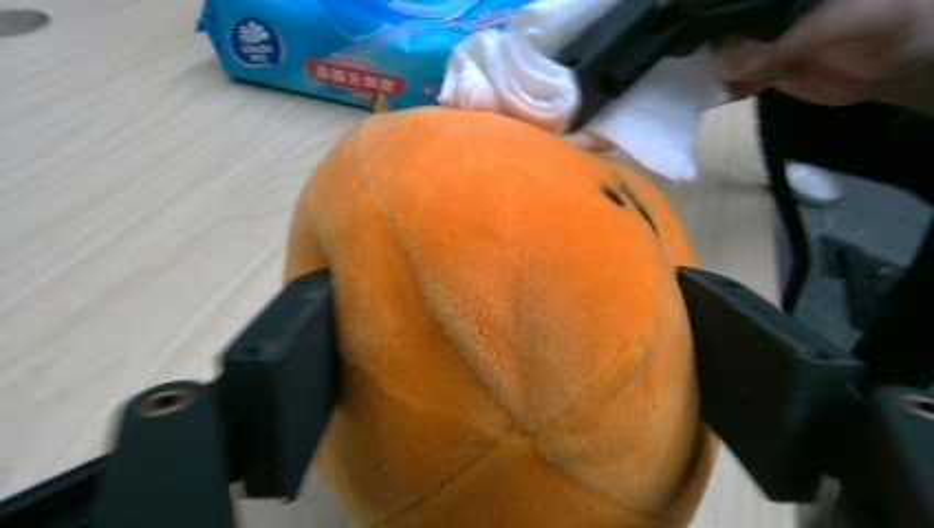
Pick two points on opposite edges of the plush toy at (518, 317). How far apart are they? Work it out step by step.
True size ~ 6.2 cm
Edges: (338, 317), (686, 317)
Apparent size = 686 - 338 = 348 px
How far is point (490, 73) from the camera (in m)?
0.115
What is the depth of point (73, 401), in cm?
15.8
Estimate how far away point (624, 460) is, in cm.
7.3
